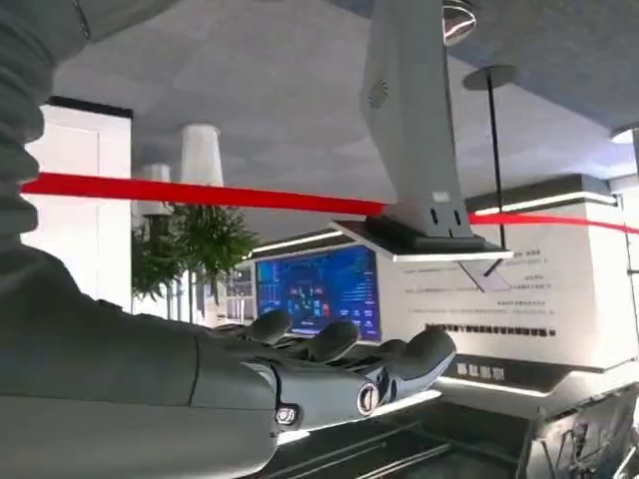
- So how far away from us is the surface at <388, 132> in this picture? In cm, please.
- 130.6 cm
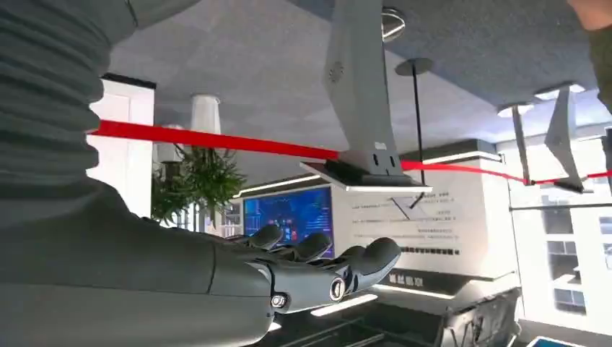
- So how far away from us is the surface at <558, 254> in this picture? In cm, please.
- 483.5 cm
